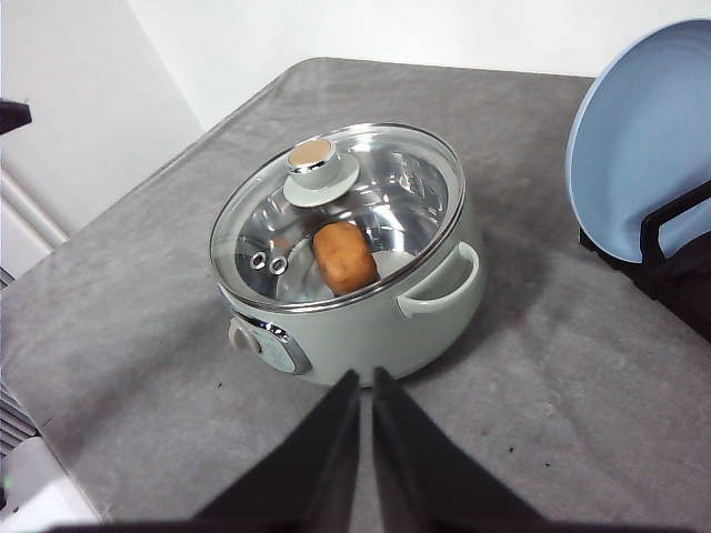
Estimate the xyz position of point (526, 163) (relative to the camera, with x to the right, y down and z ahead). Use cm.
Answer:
(19.8, -12.5, 62.1)

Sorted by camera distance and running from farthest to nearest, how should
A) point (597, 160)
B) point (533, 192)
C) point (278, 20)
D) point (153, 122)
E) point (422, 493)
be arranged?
point (153, 122), point (278, 20), point (533, 192), point (597, 160), point (422, 493)

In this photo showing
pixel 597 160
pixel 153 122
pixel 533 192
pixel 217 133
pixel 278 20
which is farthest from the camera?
pixel 153 122

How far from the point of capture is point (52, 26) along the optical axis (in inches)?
48.32

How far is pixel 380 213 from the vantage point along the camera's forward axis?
1.761 ft

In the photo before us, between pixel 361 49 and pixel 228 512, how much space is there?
0.991 meters

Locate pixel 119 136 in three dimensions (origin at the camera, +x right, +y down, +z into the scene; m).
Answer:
(-0.700, -0.368, 1.440)

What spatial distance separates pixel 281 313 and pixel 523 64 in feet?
1.946

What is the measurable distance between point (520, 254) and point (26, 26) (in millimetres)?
1297

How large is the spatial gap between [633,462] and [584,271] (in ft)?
0.609

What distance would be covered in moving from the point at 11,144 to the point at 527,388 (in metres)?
1.380

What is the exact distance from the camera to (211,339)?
580mm

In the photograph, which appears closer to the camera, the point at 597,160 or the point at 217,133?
the point at 597,160

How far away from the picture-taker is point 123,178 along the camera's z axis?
1496 mm

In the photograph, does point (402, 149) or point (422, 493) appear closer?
point (422, 493)

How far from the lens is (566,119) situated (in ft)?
2.153

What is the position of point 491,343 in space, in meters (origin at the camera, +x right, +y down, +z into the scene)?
(0.117, 0.073, 0.467)

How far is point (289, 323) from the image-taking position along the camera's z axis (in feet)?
1.287

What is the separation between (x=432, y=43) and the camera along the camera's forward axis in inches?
33.30

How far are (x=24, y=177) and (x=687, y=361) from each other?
149.0 centimetres

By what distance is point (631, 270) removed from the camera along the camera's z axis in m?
0.462

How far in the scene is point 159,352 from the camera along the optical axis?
0.590 meters

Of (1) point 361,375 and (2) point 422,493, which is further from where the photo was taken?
(1) point 361,375
